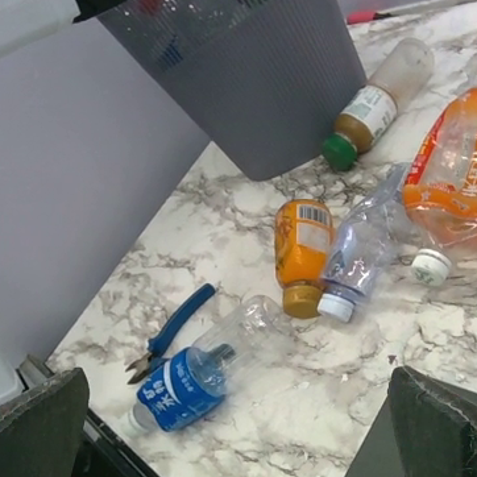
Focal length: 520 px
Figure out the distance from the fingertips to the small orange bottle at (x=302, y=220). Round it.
Around 39 centimeters
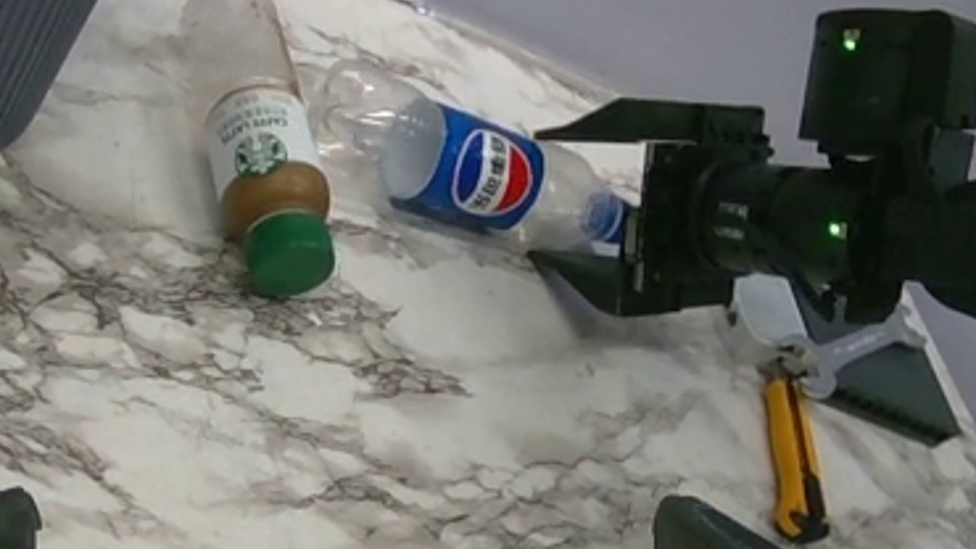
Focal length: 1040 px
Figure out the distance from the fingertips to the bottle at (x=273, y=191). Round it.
Around 34 centimeters
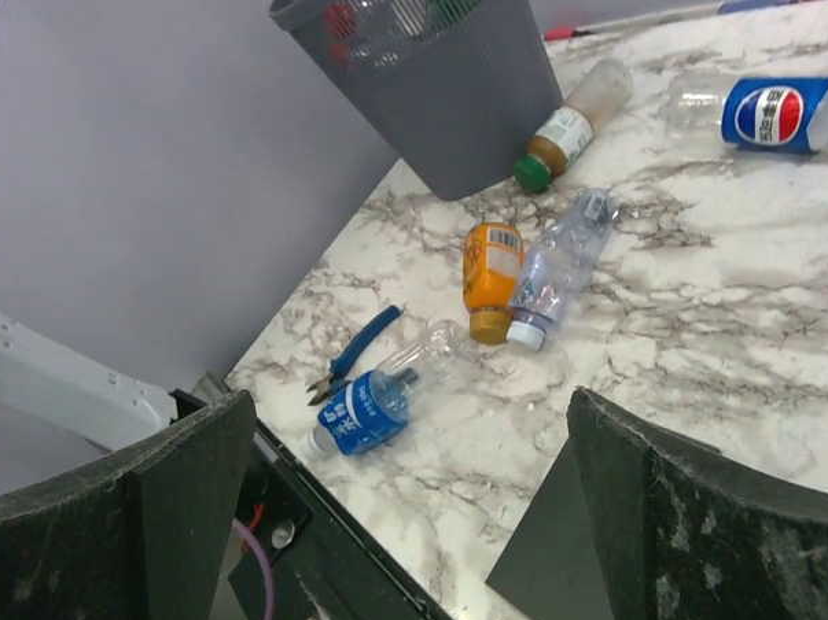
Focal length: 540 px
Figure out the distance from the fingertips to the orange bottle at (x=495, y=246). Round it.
Around 40 centimeters
